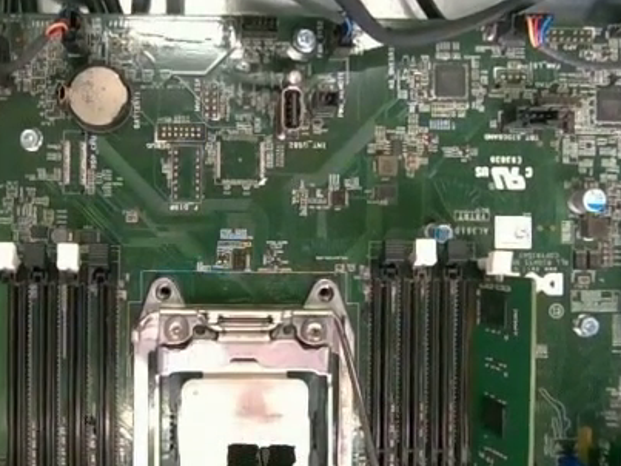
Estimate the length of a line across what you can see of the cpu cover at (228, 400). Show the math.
Real size ≈ 7.5 cm
Endpoints: (134, 400), (352, 400)
Size in pixels = 352 - 134 = 218 px
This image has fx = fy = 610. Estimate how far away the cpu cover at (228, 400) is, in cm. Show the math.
Distance = focal length * real size / size in pixels = 610 * 7.5 / 218 = 21.0 cm
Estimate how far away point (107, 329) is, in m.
0.21
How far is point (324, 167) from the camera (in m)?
0.21
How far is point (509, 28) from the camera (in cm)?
21.5
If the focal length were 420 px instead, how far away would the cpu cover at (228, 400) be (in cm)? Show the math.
Distance = focal length * real size / size in pixels = 420 * 7.5 / 218 = 14.4 cm
